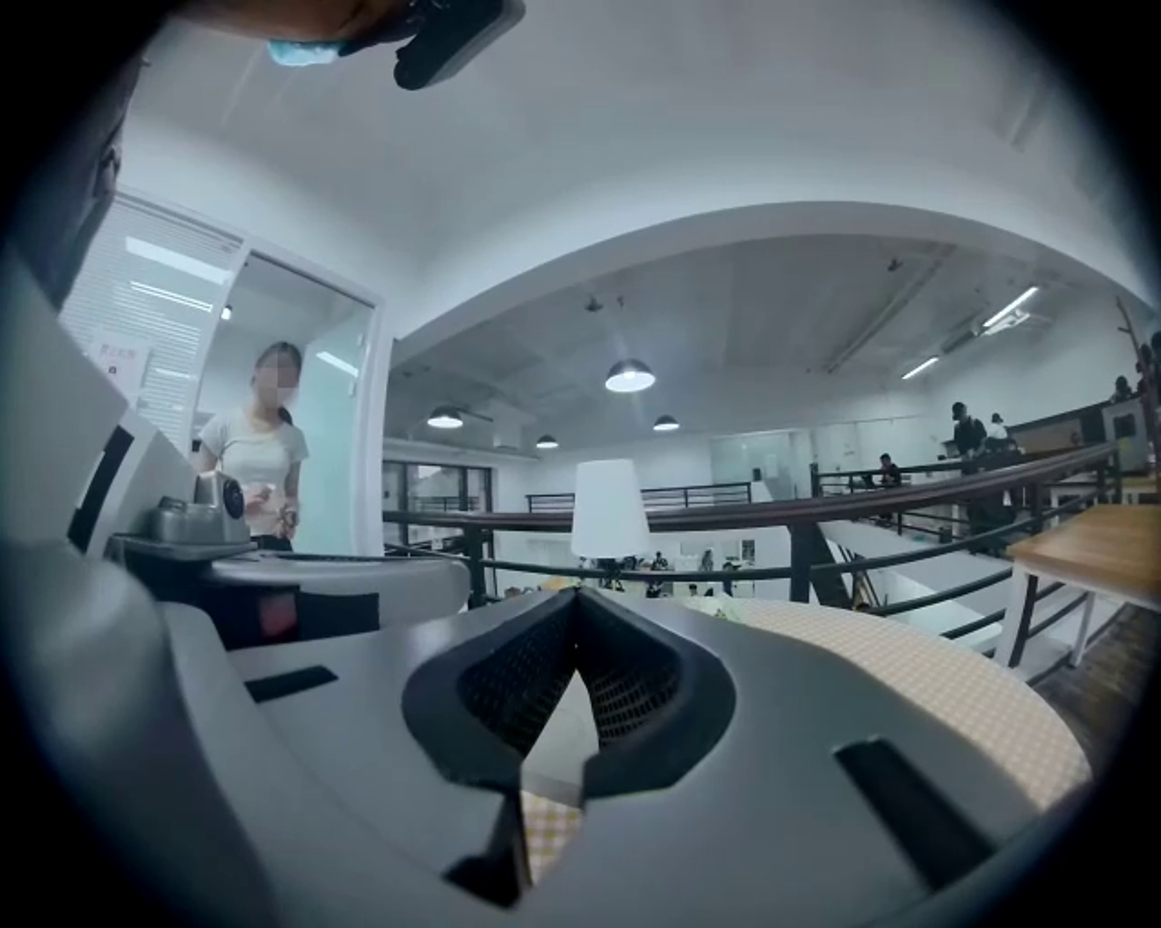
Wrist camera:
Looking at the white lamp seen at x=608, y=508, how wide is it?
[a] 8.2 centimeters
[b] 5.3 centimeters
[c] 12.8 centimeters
[c]
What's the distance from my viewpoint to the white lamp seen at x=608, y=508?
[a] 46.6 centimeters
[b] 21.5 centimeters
[a]
